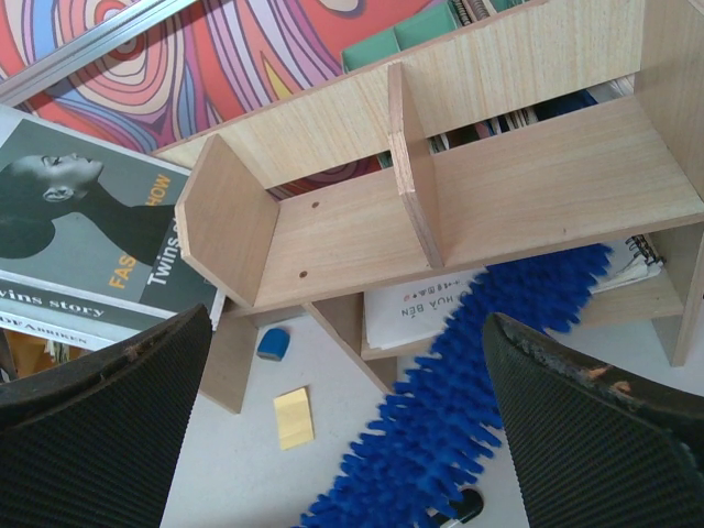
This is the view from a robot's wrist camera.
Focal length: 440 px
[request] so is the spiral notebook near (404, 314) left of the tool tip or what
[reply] no
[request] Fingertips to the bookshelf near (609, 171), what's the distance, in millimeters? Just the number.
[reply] 295
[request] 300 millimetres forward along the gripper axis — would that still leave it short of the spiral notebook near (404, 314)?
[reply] no
